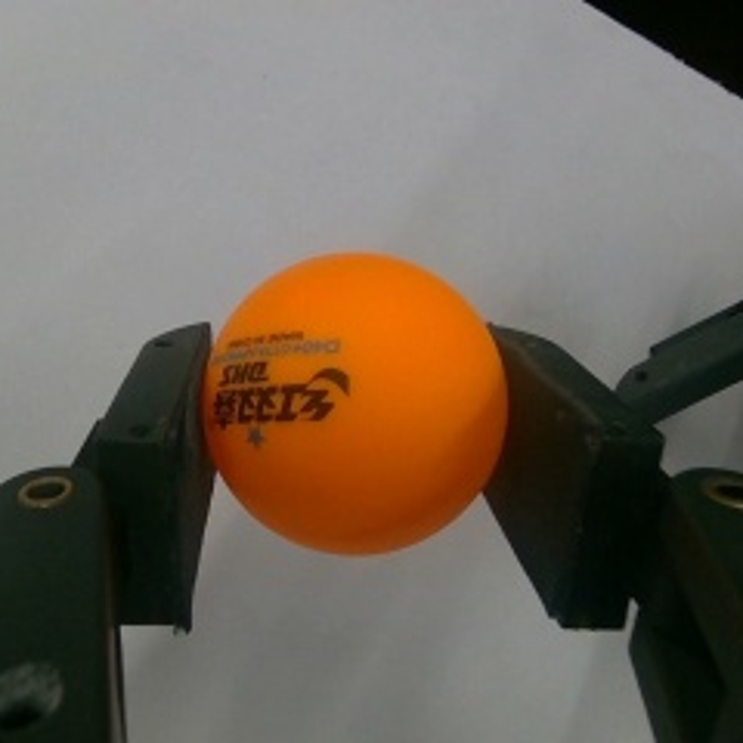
(1) What's the distance from my viewpoint to the ball at 354,404, in meters?
Solution: ~0.077 m
(2) Estimate the ball at 354,404's real width, not how big it looks in the image. Use meters.
Solution: ~0.039 m
